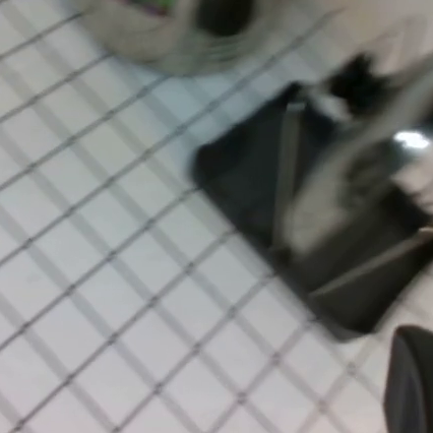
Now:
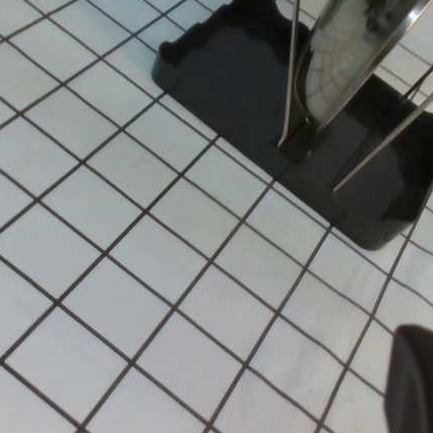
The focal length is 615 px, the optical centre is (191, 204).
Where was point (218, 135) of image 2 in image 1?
[235, 229]
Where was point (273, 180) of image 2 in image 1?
[274, 274]
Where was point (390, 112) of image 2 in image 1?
[403, 210]
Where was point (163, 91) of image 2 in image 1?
[197, 186]
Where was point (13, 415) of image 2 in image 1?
out of view
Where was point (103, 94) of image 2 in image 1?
[141, 191]
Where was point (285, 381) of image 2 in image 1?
out of view
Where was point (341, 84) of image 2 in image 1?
[308, 245]
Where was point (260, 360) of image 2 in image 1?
out of view
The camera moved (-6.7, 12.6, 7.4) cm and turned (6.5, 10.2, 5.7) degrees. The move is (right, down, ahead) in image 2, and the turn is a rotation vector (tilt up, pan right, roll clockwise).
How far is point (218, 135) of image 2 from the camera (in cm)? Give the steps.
Match in image 1: (235, 229)
Lens distortion: small
Corrected for the turn = (235, 229) rotated by (-6.5, -10.2, -5.7) degrees = (131, 301)
Parallax in y = 301 - 135 = 166 px
Pixels from centre = 301 - 204 = 97 px
Depth = (focal length * move down - pixels from centre * move ahead) / parallax = (615 * 12.6 - 97 * 7.4) / 166 = (7749 - 717.8) / 166 = 7031.2 / 166 = 42.4 cm
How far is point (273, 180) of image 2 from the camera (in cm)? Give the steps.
Match in image 1: (274, 274)
Lens distortion: small
Corrected for the turn = (274, 274) rotated by (-6.5, -10.2, -5.7) degrees = (175, 342)
Parallax in y = 342 - 180 = 162 px
Pixels from centre = 342 - 204 = 138 px
Depth = (focal length * move down - pixels from centre * move ahead) / parallax = (615 * 12.6 - 138 * 7.4) / 162 = (7749 - 1021.2) / 162 = 6727.8 / 162 = 41.5 cm
